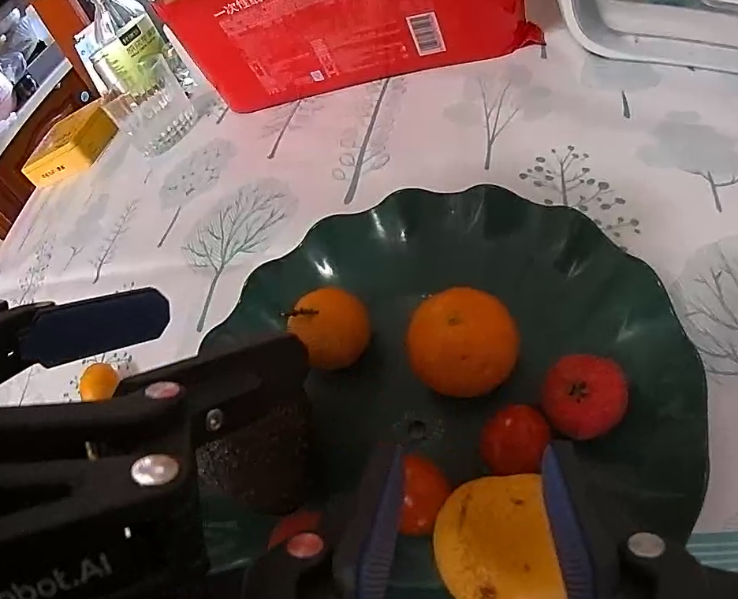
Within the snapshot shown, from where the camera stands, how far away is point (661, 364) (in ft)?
0.528

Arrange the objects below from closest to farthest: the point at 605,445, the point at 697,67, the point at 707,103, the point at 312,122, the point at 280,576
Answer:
the point at 280,576, the point at 605,445, the point at 707,103, the point at 697,67, the point at 312,122

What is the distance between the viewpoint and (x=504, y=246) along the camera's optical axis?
22.5 centimetres

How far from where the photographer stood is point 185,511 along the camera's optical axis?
62 millimetres

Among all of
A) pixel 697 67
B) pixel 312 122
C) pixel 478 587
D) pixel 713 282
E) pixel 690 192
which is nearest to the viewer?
pixel 478 587

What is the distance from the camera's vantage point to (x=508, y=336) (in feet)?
0.593

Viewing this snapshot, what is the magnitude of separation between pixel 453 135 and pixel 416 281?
127mm

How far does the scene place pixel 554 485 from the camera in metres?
0.099

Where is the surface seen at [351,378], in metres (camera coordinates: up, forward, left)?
(-0.037, 0.228, 0.009)

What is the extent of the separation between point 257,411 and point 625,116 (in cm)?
29.1

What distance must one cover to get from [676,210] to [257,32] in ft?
1.089

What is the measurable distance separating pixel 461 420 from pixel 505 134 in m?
0.193

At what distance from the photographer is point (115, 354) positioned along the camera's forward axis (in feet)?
1.061

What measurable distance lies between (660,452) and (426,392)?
0.337 feet

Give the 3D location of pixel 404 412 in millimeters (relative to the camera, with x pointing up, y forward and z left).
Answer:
(-50, 209, -15)

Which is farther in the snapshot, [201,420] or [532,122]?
[532,122]

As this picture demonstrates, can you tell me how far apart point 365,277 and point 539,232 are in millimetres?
92

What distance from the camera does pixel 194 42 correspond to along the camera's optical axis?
1.153 ft

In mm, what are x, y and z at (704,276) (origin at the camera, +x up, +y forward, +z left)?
(14, 193, -161)

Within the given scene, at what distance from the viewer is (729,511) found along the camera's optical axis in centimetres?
13.8

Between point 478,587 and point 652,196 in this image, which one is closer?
point 478,587

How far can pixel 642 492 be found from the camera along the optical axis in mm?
142

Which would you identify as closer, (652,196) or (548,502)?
(548,502)
